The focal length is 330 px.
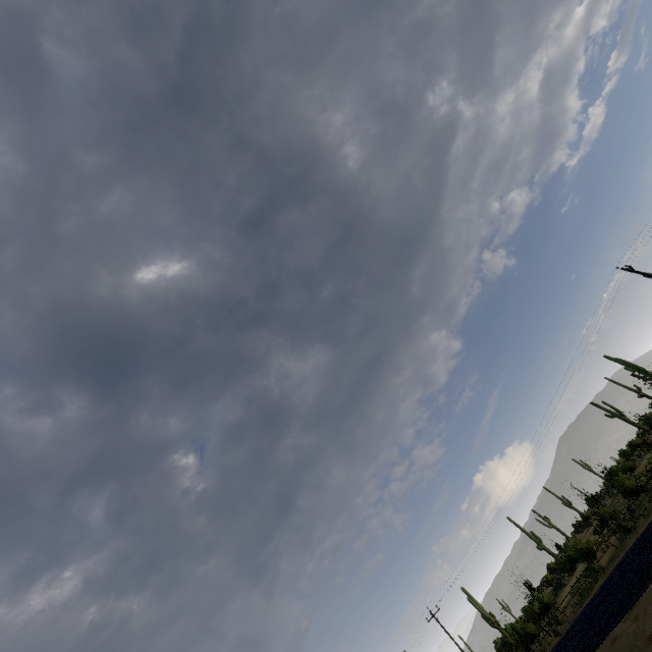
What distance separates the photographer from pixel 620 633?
14.0 meters

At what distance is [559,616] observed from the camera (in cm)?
2605

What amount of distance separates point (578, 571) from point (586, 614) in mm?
19850

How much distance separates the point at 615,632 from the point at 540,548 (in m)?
59.2

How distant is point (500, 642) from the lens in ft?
217

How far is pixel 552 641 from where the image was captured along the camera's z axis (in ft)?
85.1

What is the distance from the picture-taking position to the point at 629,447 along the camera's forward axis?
51625mm

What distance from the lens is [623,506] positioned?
31.4 metres

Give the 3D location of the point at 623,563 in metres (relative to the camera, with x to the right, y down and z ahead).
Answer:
(18.07, 14.42, 19.77)

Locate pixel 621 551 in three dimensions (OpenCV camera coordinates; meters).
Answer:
(20.37, 15.53, 22.44)

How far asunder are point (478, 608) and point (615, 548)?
1293 inches

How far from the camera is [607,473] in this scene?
50.3 meters

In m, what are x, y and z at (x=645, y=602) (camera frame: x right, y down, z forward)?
(13.29, 11.51, 13.57)

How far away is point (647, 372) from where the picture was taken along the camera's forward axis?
4181cm

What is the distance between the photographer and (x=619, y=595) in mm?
16844
